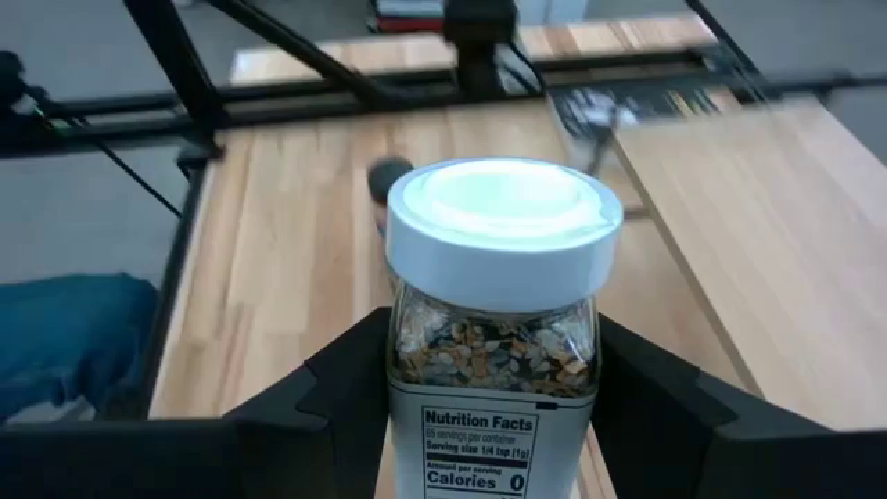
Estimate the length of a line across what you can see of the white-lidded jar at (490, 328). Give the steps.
Real span: about 3.9 cm
Opposite edges: (391, 328), (595, 328)
Span in the image = 595 - 391 = 204 px
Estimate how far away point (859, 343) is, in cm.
27.2
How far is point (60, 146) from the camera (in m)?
0.598
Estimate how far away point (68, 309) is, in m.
0.528
